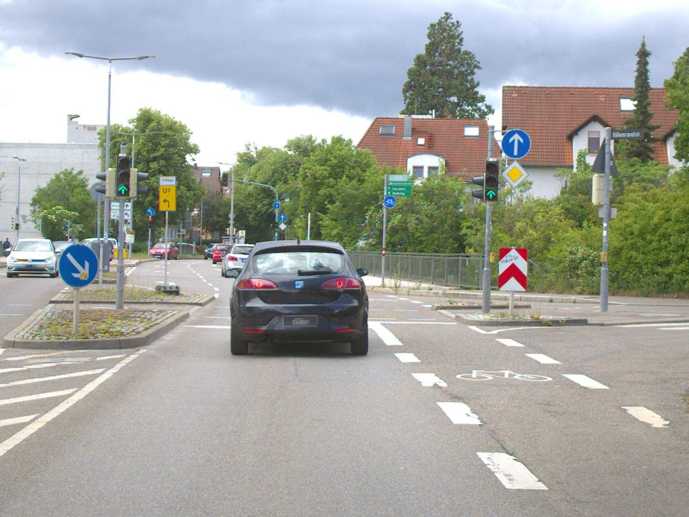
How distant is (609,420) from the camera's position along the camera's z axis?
1252 centimetres

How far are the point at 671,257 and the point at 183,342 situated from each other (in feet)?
73.4

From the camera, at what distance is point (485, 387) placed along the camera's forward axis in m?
15.1

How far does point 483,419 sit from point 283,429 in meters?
1.80

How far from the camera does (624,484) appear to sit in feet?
30.5

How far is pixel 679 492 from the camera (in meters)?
9.04

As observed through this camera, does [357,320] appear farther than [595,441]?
Yes

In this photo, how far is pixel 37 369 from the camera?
55.1 ft

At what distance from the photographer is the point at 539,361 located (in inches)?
721

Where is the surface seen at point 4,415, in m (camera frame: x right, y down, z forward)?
(-2.85, 1.31, 12.69)

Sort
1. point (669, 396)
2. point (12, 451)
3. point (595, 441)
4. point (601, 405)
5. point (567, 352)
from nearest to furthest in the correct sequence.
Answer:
point (12, 451)
point (595, 441)
point (601, 405)
point (669, 396)
point (567, 352)

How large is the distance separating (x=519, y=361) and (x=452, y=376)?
2282 mm

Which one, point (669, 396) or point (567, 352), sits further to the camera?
point (567, 352)

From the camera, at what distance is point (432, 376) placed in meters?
16.2

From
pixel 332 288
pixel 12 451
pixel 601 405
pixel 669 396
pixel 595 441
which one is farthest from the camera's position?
pixel 332 288

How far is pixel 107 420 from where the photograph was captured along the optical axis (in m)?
12.0

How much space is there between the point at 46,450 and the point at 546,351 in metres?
10.7

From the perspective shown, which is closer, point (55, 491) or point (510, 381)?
point (55, 491)

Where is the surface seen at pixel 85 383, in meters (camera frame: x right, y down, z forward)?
(-2.62, 1.26, 15.34)

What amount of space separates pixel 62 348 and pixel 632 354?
7.50m

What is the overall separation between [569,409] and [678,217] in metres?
29.5

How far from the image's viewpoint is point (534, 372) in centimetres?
1694

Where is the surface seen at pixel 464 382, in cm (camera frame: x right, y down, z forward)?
(122, 125, 1547)
